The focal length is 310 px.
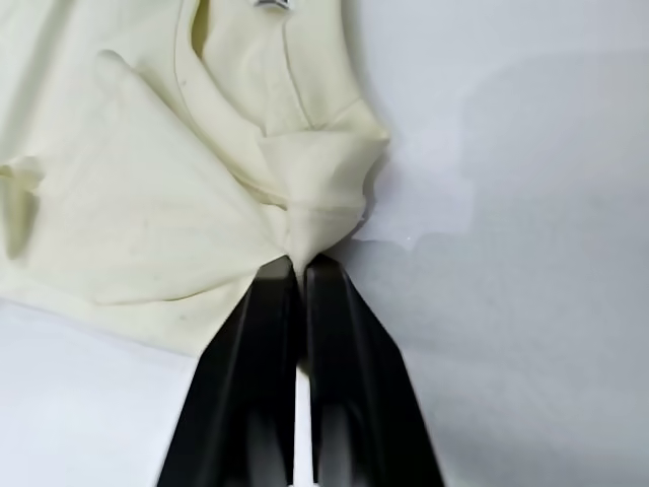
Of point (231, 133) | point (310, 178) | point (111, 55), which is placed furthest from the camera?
point (111, 55)

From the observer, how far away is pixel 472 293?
86mm

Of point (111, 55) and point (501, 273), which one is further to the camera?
point (111, 55)

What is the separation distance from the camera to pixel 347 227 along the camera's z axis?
0.09 metres

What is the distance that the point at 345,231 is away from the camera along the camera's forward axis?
8.6 centimetres

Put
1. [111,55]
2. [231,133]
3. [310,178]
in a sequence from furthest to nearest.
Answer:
1. [111,55]
2. [231,133]
3. [310,178]

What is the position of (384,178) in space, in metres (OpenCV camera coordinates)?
(0.020, -0.026, 0.100)

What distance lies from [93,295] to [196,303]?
62 millimetres

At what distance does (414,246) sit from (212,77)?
0.329 ft

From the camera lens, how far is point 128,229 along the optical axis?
0.14 meters

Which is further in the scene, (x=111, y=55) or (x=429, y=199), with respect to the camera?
(x=111, y=55)

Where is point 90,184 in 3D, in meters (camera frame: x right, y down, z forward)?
(-0.117, -0.037, 0.155)

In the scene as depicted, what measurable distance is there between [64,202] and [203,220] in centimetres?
11.1

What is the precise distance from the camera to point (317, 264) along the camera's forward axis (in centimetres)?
7.5

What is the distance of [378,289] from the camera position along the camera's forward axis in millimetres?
98

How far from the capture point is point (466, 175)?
8.9 centimetres

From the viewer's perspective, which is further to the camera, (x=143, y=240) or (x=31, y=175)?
(x=31, y=175)

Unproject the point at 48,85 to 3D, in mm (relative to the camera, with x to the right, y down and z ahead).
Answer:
(-178, -111, 196)

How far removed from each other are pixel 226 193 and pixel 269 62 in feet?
0.15

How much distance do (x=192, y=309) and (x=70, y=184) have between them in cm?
11.5

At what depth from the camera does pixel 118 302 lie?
13.6 centimetres

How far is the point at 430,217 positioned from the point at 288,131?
51 millimetres

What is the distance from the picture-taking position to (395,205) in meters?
0.10
